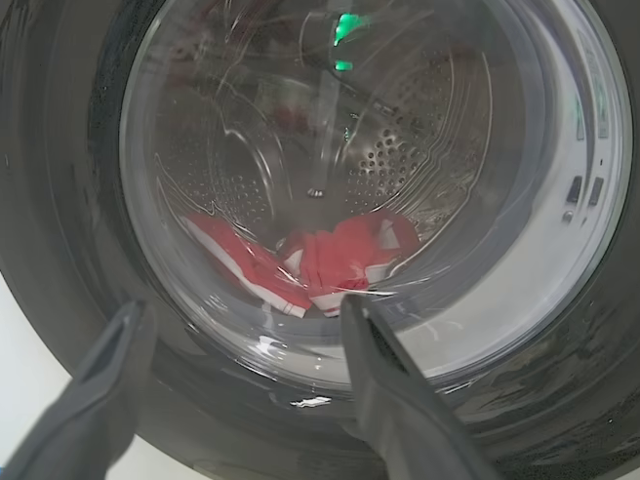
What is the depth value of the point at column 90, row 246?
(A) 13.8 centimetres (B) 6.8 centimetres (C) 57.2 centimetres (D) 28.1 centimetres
D
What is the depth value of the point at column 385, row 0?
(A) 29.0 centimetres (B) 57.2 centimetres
A
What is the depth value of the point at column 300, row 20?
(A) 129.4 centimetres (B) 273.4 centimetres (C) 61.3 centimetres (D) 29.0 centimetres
D
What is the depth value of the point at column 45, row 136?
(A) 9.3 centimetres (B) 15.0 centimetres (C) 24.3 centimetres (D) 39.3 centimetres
C
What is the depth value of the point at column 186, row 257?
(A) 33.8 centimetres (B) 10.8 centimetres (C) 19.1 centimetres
A
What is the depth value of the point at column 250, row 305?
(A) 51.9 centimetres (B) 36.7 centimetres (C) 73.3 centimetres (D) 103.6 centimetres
B
